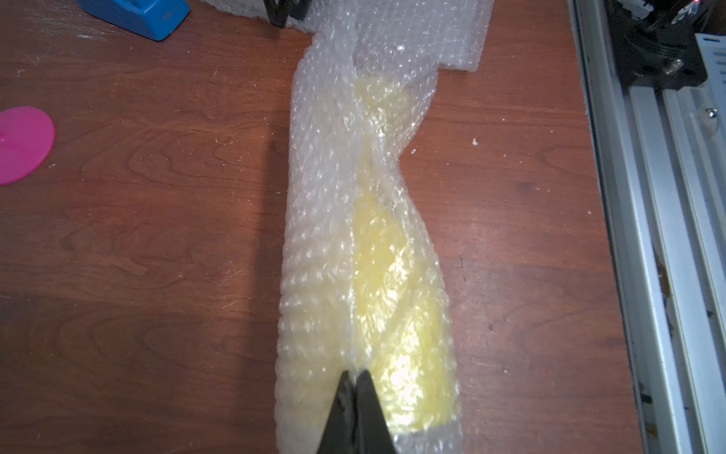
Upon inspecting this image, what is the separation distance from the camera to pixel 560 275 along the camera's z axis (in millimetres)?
191

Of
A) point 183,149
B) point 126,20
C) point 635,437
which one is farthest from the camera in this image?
point 126,20

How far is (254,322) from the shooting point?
0.18 meters

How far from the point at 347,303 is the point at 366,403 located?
36 mm

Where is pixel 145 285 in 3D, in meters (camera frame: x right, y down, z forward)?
(-0.159, 0.038, 0.189)

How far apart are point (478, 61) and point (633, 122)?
0.15 m

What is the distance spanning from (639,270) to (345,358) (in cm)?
24.6

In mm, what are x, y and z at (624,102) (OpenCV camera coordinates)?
(245, -111, 234)

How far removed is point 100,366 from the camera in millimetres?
174

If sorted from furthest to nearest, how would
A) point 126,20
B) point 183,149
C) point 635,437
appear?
point 126,20 → point 183,149 → point 635,437

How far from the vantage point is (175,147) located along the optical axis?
221 millimetres

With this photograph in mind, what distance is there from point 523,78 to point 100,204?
0.39 meters

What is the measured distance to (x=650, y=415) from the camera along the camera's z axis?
6.99 inches

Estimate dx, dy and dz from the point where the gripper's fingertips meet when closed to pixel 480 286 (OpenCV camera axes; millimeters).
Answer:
(90, -12, 93)

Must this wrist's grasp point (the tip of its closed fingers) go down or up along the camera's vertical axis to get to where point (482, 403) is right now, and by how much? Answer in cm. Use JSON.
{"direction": "down", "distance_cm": 5.6}

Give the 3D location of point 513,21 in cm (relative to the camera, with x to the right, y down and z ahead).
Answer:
(15.8, -20.1, 26.0)

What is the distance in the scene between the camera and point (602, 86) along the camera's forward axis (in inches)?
9.63

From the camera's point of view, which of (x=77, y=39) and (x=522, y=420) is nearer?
(x=522, y=420)

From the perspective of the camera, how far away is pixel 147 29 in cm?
24.2

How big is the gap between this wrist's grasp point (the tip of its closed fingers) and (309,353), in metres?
0.02

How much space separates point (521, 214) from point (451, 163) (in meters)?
0.07

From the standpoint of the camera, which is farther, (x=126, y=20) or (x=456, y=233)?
(x=126, y=20)

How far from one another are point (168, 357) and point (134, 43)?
28.5cm

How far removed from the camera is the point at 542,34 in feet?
0.84

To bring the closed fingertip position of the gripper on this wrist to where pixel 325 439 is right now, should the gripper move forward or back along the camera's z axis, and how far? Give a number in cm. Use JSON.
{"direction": "back", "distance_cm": 3.2}

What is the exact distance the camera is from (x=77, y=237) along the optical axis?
0.654ft
